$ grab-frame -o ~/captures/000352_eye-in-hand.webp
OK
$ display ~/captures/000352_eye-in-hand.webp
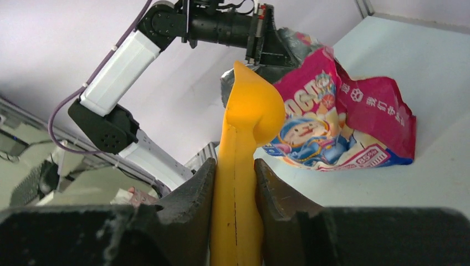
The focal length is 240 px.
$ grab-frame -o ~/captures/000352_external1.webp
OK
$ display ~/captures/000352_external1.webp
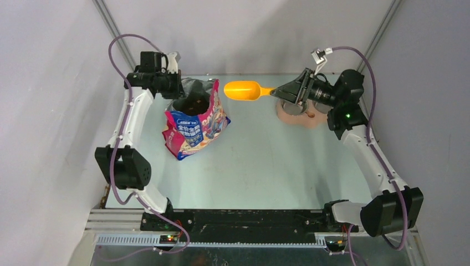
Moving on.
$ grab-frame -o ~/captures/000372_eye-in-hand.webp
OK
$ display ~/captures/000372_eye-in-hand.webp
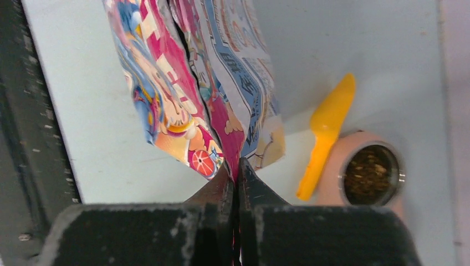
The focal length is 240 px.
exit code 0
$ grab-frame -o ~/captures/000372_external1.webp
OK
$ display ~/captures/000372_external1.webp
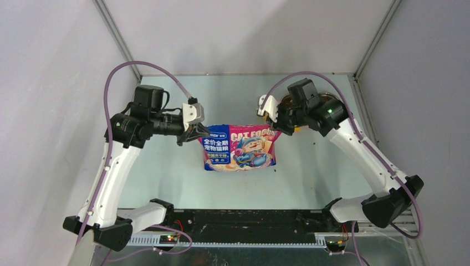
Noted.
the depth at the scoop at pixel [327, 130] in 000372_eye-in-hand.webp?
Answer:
38.9 cm.
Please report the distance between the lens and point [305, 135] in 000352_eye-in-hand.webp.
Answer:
39.8 cm.
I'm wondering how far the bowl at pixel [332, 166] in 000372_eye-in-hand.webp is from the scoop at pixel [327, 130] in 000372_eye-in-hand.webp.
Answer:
6.8 cm.
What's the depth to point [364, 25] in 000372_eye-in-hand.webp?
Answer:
43.9 cm.
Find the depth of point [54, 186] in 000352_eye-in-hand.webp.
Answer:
72.4 cm.
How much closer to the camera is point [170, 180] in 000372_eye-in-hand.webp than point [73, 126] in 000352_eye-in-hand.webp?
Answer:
41.5 cm.
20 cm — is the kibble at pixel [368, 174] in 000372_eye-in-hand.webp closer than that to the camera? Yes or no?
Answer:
No.
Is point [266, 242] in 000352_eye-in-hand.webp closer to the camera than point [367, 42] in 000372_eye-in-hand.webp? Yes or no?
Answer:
Yes.
